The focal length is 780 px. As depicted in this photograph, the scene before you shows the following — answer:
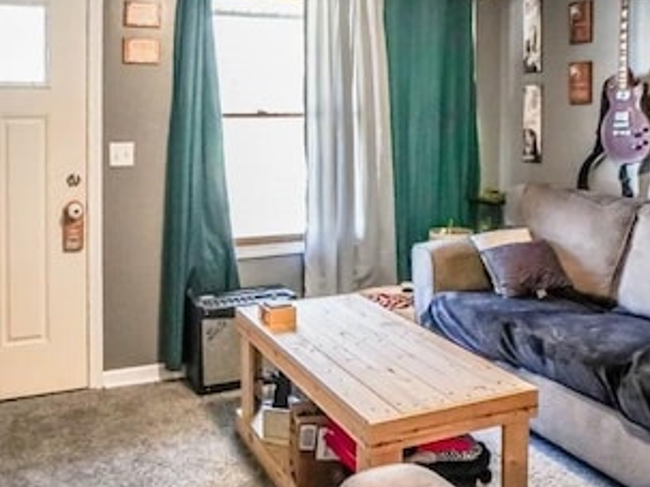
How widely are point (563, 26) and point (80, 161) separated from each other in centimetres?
263

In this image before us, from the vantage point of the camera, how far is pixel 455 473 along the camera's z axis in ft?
8.04

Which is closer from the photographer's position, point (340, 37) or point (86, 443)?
point (86, 443)

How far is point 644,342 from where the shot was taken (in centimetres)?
279

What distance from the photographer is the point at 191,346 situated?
13.0ft

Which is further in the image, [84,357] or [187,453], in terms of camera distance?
[84,357]

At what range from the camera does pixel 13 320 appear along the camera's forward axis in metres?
3.80

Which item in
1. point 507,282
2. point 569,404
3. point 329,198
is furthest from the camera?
point 329,198

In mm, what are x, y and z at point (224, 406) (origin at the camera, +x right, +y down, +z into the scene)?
(-458, 746, 3681)

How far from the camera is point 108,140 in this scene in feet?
12.6

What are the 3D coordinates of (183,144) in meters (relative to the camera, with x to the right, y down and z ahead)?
(-0.70, -0.50, 3.89)

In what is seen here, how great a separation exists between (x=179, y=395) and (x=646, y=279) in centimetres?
223

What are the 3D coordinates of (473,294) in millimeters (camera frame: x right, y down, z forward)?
(695, 238, 3612)

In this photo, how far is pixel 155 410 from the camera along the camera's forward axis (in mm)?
3653

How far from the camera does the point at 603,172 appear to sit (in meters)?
3.92

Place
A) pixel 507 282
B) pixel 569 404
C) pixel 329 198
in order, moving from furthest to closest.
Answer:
pixel 329 198, pixel 507 282, pixel 569 404

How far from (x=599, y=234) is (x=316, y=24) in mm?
1815

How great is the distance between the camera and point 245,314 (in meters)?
3.12

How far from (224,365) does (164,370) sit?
1.31ft

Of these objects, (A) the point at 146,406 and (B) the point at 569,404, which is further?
(A) the point at 146,406

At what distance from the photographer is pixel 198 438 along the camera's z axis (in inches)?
131

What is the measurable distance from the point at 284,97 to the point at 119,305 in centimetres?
139

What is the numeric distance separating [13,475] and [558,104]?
10.4 feet
